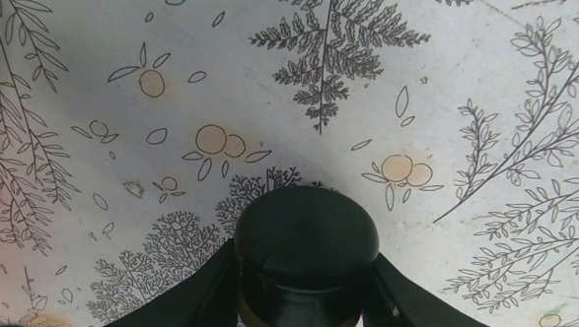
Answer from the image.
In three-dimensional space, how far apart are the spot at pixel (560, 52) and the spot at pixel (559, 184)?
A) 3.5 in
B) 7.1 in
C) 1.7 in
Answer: C
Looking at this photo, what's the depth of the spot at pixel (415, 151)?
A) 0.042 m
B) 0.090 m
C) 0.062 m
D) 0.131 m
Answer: D
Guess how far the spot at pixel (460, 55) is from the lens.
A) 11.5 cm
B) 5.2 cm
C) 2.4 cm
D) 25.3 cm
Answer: A
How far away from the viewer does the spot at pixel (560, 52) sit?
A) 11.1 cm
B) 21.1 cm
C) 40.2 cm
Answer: A
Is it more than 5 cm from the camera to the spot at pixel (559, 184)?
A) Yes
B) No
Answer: A
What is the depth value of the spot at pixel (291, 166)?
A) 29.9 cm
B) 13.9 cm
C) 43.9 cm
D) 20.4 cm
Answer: B
